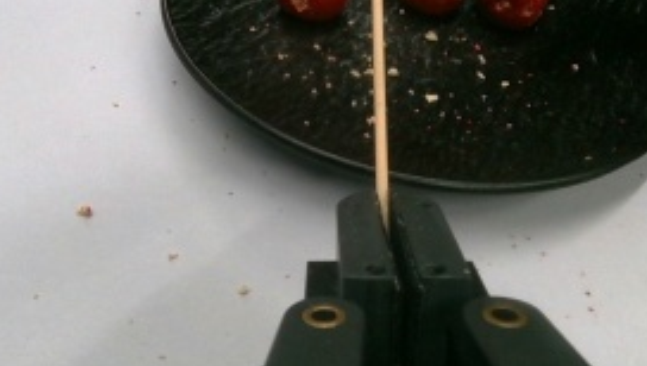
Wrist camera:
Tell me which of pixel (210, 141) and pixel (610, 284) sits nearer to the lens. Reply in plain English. Pixel (610, 284) is nearer.
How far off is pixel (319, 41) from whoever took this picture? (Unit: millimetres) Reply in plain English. It's roughly 207 millimetres from the lens.
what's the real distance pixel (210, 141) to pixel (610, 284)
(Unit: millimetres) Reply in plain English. Around 139 millimetres, point to point.
